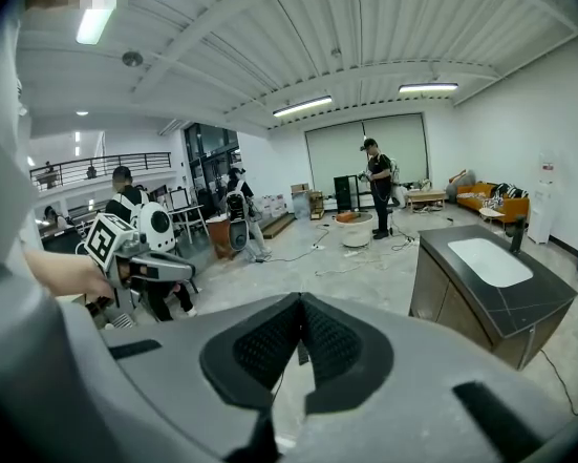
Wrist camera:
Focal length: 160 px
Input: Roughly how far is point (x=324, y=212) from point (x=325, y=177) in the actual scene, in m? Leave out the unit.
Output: 1.09
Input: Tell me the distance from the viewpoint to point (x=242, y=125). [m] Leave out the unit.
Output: 3.50
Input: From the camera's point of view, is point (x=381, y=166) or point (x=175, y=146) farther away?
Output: point (x=175, y=146)
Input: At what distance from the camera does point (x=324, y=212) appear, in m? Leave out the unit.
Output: 4.88
